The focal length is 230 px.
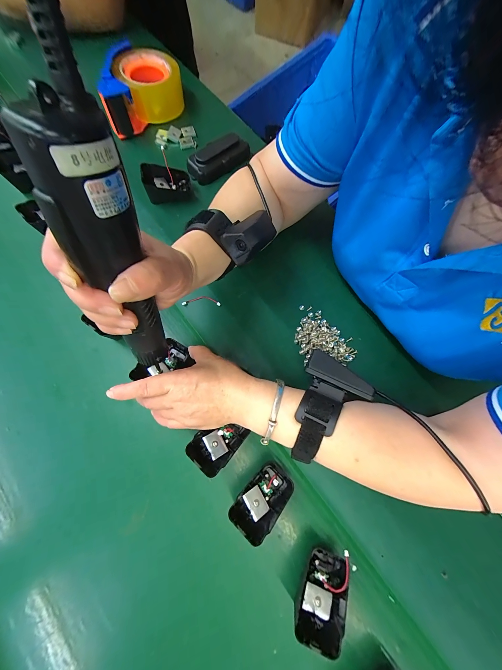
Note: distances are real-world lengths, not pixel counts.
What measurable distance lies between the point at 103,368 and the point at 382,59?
395 mm

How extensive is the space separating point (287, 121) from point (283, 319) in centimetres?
21.6

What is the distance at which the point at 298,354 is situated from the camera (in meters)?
0.315

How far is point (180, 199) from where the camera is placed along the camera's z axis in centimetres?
36.6

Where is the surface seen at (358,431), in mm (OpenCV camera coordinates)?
(92, 82, 201)

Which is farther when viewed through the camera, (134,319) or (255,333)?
(255,333)

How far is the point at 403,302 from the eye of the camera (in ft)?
0.835

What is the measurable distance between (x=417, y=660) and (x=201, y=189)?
0.641 m

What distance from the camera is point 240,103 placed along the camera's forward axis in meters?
0.697

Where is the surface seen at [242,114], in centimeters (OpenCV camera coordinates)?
(-2.7, -68.2, 72.6)

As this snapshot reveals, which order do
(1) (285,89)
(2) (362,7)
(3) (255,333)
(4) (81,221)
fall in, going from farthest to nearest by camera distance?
(1) (285,89)
(3) (255,333)
(2) (362,7)
(4) (81,221)

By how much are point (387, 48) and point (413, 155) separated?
0.229 ft

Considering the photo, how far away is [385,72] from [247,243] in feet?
0.498

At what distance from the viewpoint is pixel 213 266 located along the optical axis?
0.238 m

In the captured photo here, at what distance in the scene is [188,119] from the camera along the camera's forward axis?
1.448 feet

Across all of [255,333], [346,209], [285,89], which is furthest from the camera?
[285,89]

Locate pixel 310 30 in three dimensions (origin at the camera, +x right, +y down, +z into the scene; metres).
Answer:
(0.388, -1.987, 1.533)

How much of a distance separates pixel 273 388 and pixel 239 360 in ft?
0.285

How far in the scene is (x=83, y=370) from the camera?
11.65 inches

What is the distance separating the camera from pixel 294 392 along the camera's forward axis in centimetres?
23.2

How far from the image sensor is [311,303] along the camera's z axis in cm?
33.4

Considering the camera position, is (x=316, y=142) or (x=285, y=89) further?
(x=285, y=89)

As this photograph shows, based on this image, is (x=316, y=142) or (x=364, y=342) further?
(x=364, y=342)
